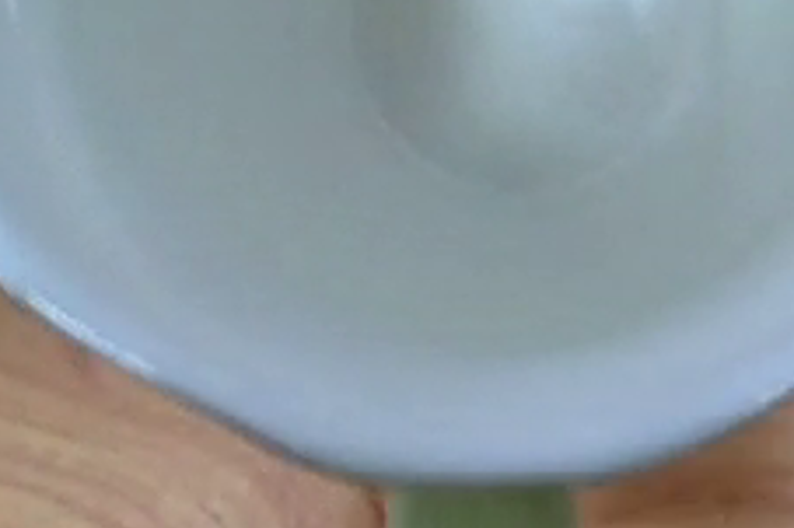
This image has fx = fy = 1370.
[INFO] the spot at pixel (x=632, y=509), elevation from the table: 0 mm.
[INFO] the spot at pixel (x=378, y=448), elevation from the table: 120 mm.
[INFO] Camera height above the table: 209 mm.
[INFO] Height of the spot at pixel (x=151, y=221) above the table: 111 mm.
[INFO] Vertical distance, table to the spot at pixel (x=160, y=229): 111 mm.
